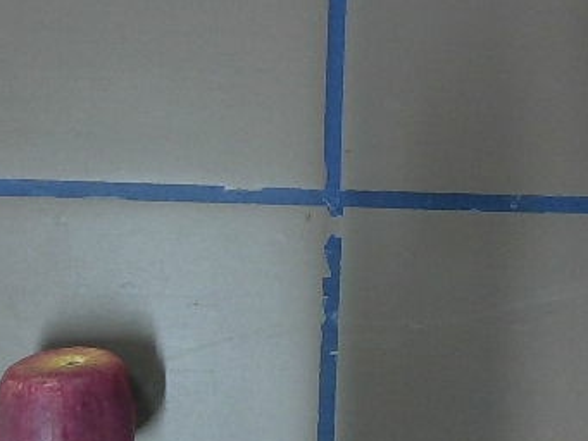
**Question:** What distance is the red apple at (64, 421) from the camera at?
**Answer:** ~0.408 m

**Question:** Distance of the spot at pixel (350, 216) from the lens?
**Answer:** ~0.461 m

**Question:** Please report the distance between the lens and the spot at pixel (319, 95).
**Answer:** ~0.455 m

